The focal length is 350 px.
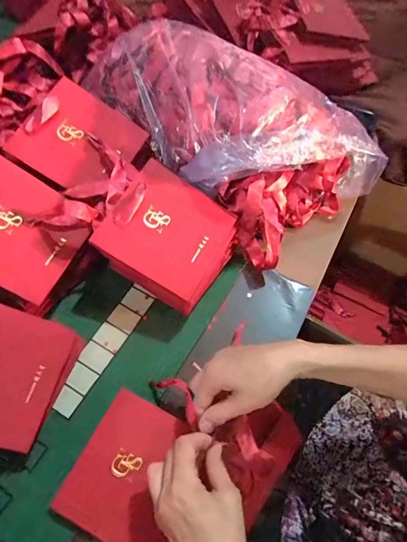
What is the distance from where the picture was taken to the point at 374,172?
531 millimetres

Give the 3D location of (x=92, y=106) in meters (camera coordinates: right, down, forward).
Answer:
(-0.154, -0.229, 0.500)

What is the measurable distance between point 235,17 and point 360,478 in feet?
2.49

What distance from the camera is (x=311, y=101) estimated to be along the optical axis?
1.626 feet

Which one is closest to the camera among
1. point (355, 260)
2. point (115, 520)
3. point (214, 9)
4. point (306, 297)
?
point (115, 520)

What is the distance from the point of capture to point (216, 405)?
357 mm

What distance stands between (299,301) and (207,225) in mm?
172

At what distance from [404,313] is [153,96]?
2.298 ft

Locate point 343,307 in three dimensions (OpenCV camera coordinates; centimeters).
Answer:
(33.3, 8.7, 82.7)

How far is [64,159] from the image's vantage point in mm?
486

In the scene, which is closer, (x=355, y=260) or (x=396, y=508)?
(x=396, y=508)

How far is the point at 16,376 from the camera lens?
1.301 ft

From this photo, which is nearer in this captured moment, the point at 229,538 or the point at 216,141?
the point at 229,538

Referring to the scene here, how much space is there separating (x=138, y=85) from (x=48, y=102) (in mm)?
129

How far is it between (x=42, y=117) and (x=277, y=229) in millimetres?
349

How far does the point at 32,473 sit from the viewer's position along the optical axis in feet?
1.31

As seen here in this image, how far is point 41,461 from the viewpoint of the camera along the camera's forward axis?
40.5cm

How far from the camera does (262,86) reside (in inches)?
18.66

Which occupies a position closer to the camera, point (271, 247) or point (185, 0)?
point (271, 247)

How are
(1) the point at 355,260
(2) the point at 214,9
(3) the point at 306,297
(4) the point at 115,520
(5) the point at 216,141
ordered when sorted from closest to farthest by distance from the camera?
1. (4) the point at 115,520
2. (5) the point at 216,141
3. (3) the point at 306,297
4. (2) the point at 214,9
5. (1) the point at 355,260

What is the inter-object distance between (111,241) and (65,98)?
8.88 inches

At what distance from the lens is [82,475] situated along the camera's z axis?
38.4 cm

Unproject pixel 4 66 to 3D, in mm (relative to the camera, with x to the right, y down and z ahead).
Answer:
(-300, -310, 549)
